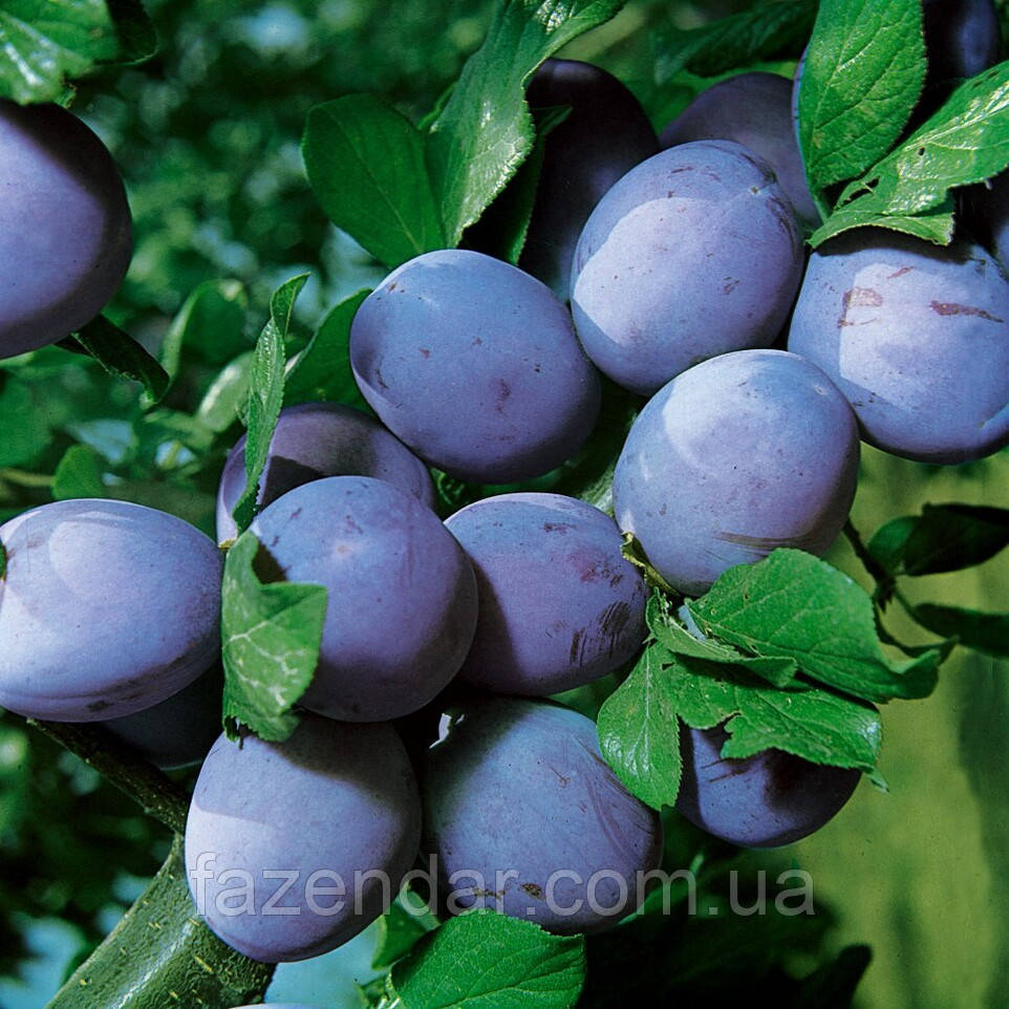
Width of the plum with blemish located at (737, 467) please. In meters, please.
0.040 meters.

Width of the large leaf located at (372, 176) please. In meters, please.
0.025 meters.

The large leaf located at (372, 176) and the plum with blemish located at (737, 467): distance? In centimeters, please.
11.4 centimeters.

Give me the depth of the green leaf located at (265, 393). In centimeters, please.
29.9 centimeters.

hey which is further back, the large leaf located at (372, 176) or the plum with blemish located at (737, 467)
The large leaf.

